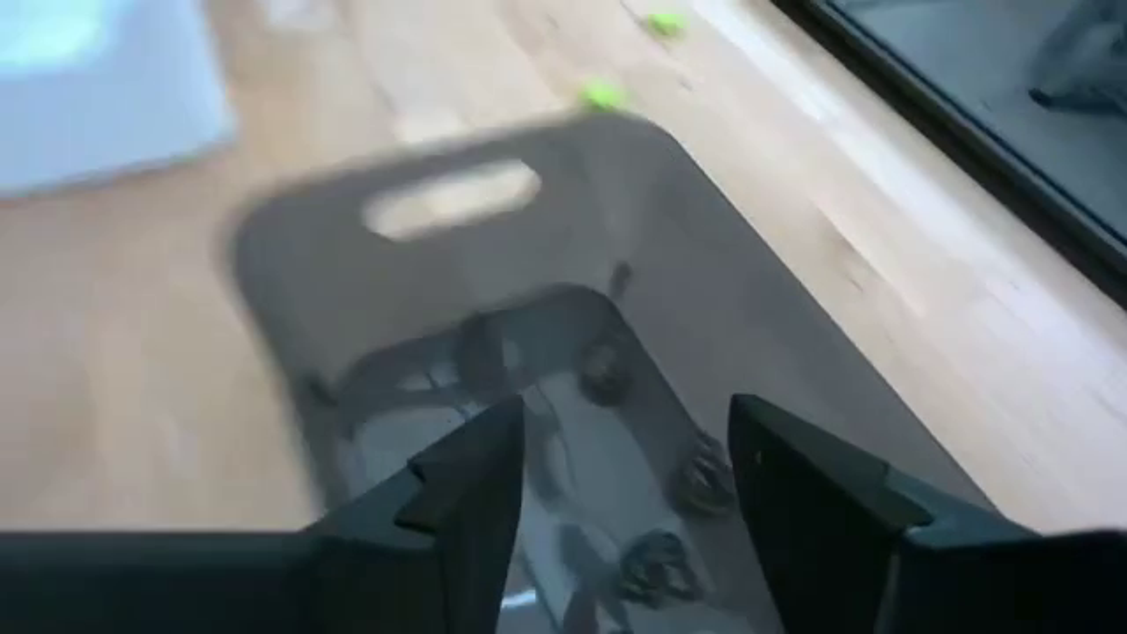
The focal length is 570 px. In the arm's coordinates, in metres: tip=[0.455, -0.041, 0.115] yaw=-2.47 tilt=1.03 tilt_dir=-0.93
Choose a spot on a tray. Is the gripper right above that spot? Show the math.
Tray: at (740, 317)
Spot straight below the gripper: (580, 567)
Gap right in the image ≈ 0.047 m
Gap up in the image ≈ 0.061 m
Image right, in the arm's axes = (cos(yaw), sin(yaw)) = (cos(-2.47), sin(-2.47)) = (-0.783, -0.622)
Image up, in the arm's axes = (-sin(yaw), cos(yaw)) = (0.622, -0.783)
Move = gap right · image right + gap up · image up = 0.047 · (-0.783, -0.622) + 0.061 · (0.622, -0.783) = (0.001, -0.077) m
New position = tip + move = (0.455, -0.041) + (0.001, -0.077) = (0.456, -0.118) m
Distance to move = √(0.001² + (-0.077)²) = 0.077 m
Lined up (within 0.02 m)? 0.077 ≥ 0.02, so no
